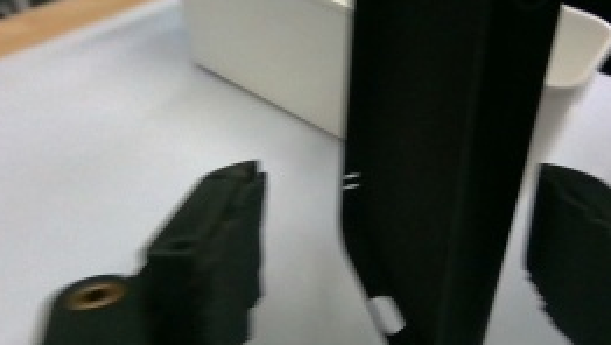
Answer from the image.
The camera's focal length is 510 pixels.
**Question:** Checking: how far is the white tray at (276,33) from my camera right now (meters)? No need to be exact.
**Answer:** 0.32 m

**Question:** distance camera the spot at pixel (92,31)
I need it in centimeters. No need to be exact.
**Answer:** 43 cm

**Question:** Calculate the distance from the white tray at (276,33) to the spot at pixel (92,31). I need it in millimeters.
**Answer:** 199 mm

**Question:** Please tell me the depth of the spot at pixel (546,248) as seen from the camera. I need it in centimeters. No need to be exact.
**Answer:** 9 cm

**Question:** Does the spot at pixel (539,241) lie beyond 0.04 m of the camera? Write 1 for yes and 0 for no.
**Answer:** 1

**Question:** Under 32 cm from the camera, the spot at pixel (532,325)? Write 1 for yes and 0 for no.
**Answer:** 1

